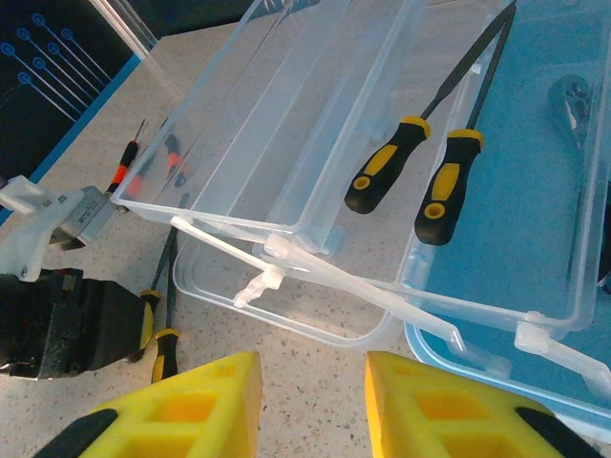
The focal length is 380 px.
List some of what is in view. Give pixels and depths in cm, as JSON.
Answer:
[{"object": "ratchet", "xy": [578, 95], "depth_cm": 24.1}]

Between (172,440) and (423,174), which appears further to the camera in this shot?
(423,174)

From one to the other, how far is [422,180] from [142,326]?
0.240m

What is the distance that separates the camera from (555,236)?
0.216 meters

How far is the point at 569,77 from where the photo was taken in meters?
0.248

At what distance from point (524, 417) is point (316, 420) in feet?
0.598

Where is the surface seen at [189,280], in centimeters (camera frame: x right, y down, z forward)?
(-10.3, 4.1, 32.7)

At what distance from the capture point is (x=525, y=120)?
26.5 centimetres

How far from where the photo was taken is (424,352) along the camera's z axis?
0.148 metres

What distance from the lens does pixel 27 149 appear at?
2.056 feet

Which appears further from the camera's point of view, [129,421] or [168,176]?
[168,176]

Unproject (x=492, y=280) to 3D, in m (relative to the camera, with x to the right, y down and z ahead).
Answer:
(0.109, 0.028, 0.219)

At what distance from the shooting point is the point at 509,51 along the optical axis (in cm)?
28.8

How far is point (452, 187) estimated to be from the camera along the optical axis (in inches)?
6.50

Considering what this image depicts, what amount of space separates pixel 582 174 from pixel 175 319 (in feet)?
1.011

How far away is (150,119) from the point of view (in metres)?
0.530

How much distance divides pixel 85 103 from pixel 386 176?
0.705 m

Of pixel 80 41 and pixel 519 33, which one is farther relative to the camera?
pixel 80 41
